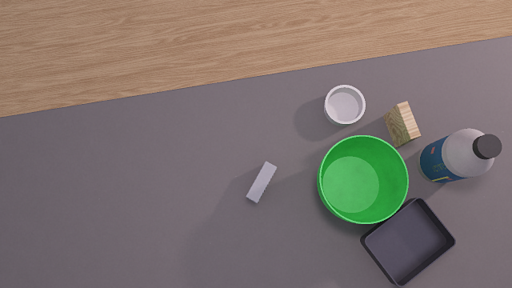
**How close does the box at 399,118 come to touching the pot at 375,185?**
3 cm

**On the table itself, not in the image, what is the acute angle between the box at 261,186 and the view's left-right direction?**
61 deg

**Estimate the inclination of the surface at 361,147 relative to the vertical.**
12 deg

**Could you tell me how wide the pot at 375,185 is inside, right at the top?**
12 cm

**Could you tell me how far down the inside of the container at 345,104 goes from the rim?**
2 cm

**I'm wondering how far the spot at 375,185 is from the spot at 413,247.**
11 cm

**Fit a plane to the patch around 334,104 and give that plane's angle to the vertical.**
90 deg

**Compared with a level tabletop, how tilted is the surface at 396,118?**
90 deg

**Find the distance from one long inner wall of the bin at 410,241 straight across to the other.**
8 cm

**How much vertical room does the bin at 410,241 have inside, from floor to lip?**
3 cm

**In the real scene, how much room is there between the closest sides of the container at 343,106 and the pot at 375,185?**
4 cm

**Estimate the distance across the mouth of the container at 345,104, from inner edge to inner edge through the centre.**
5 cm

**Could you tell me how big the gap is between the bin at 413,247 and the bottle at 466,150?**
4 cm

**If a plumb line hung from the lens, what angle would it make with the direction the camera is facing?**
10 deg

